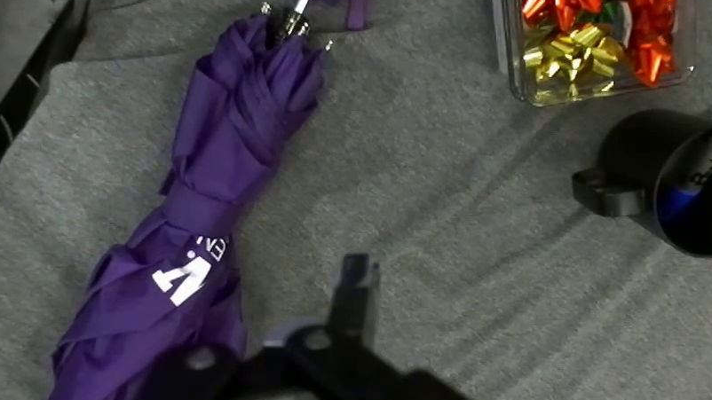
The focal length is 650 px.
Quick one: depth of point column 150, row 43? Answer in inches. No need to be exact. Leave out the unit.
17
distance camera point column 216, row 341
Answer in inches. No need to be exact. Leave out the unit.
17
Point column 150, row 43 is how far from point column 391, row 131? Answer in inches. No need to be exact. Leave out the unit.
6
